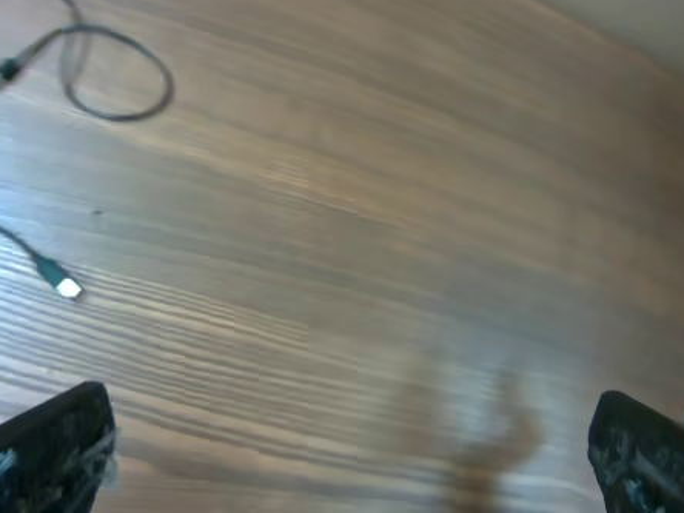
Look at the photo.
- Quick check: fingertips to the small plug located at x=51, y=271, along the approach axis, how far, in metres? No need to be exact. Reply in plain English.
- 0.28 m or so.
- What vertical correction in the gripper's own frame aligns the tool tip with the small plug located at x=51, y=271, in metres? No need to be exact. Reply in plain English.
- Shift 0.13 m down.
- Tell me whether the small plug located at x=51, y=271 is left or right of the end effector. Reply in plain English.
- Left, as far as I can tell.
